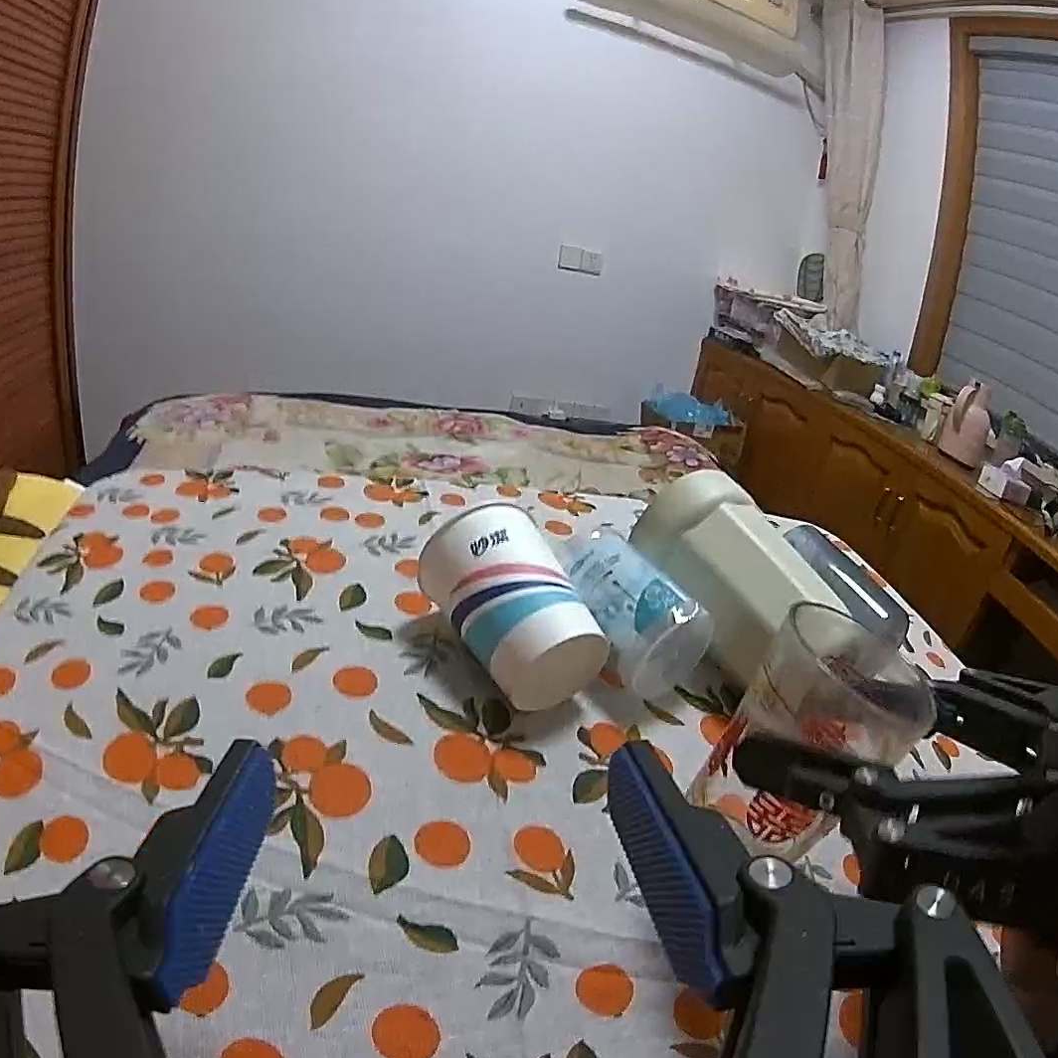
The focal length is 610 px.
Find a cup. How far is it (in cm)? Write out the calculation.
Location: (486, 566)
Opposite edges: (450, 520), (577, 691)
Apparent size = sqrt((577 - 450)^2 + (691 - 520)^2) = 213 px
Physical size ≈ 10.1 cm
Depth = focal length * physical size / apparent size = 610 * 10.1 / 213 = 28.9 cm
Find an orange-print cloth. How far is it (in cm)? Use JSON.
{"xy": [441, 1015], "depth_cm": 15.9}
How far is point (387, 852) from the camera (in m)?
0.21
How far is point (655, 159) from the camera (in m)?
1.78
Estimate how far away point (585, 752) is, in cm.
26.3
